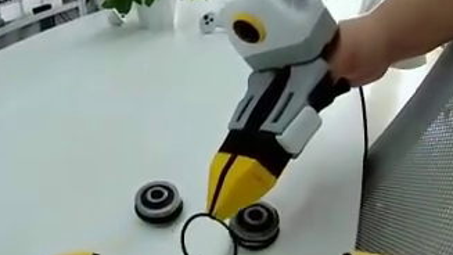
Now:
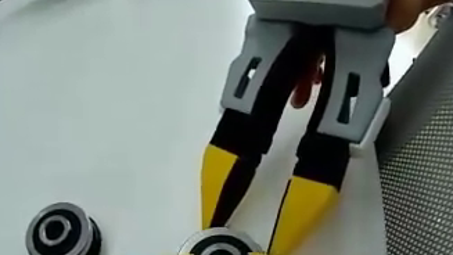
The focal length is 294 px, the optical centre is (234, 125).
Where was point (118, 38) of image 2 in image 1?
[187, 78]
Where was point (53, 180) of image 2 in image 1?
[147, 171]
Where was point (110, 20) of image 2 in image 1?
[178, 61]
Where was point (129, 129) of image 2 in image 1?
[200, 145]
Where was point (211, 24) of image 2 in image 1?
hidden
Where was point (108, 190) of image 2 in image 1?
[187, 180]
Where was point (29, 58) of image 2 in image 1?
[112, 84]
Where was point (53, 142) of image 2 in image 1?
[144, 148]
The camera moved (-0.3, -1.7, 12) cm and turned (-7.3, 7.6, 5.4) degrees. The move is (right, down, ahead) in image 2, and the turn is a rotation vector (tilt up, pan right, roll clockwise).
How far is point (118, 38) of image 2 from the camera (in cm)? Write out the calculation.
In image 1: (187, 78)
Lens distortion: too large to triangulate
Estimated depth ≈ 36.8 cm
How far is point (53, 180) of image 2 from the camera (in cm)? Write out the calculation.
In image 1: (147, 171)
Lens distortion: too large to triangulate
Estimated depth ≈ 17.8 cm
